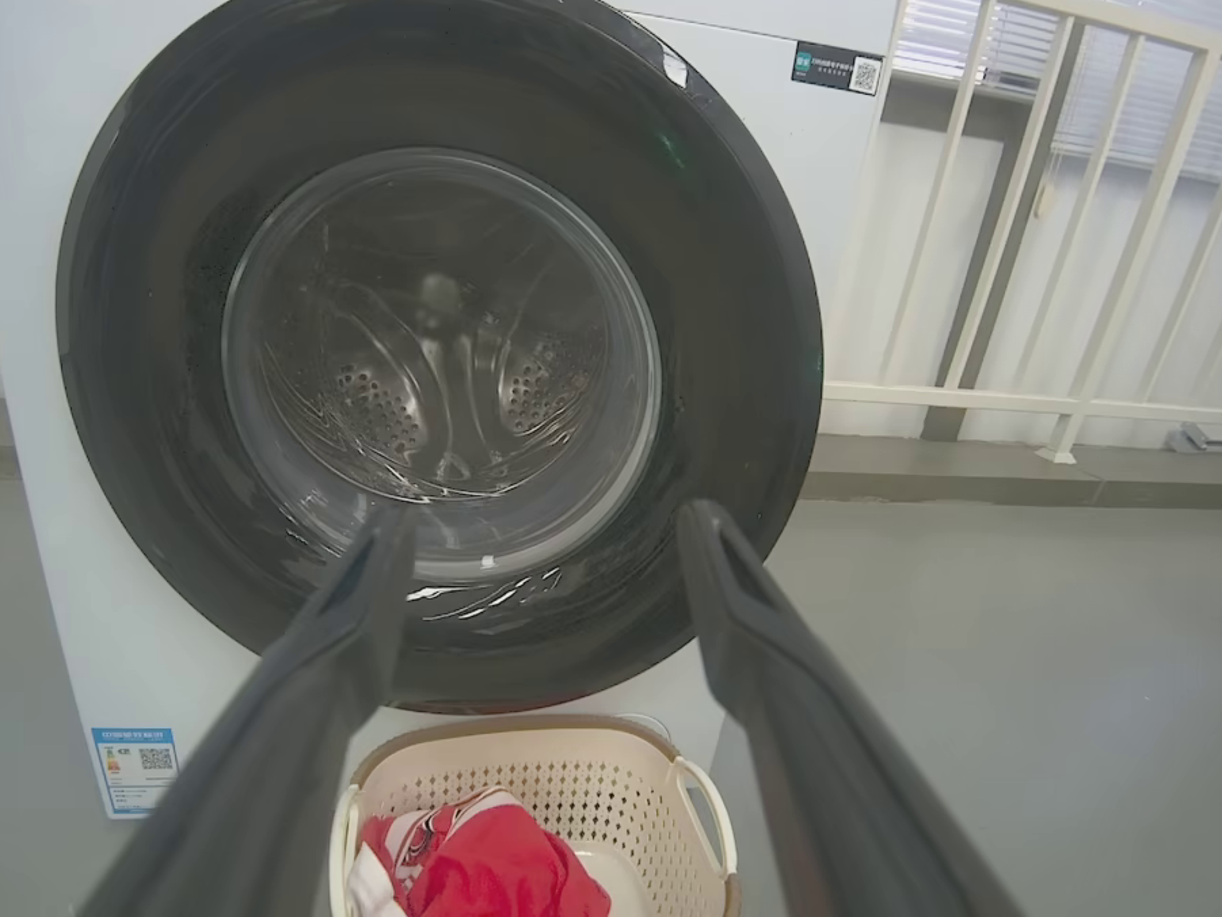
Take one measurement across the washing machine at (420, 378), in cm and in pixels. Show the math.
Actual size ≈ 56.1 cm
Endpoints: (2, 378), (821, 378)
Size in the image = 821 - 2 = 819 px
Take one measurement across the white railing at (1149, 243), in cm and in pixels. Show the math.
Actual size ≈ 95.4 cm
Endpoints: (1117, 416), (1191, 26)
Size in the image = √((1191 - 1117)² + (416 - 26)²) = 397 px
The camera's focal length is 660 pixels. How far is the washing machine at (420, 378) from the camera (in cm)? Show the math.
Distance from the camera = focal length · actual size / size in the image = 660 · 56.1 / 819 = 45.2 cm
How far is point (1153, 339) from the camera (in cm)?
177.6
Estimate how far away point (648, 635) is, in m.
0.518
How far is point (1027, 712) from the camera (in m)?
0.933
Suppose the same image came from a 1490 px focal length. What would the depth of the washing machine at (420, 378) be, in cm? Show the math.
Distance from the camera = focal length · actual size / size in the image = 1490 · 56.1 / 819 = 102.1 cm
